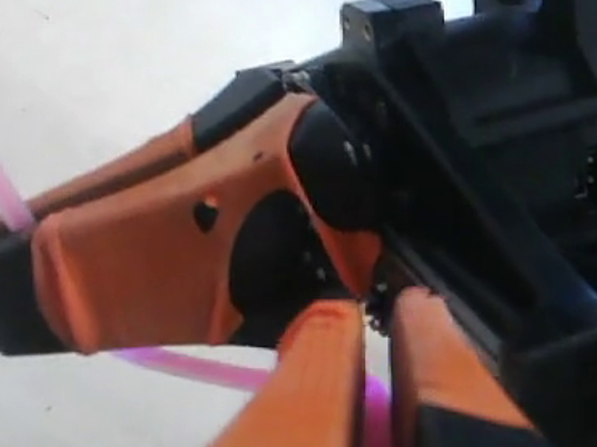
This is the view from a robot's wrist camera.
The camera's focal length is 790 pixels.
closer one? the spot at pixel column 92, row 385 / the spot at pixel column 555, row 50 spot at pixel column 555, row 50
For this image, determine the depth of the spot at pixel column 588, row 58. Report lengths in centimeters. 17.0
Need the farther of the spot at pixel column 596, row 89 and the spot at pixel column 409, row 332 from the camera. spot at pixel column 596, row 89
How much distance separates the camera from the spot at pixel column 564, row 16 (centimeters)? 17.0
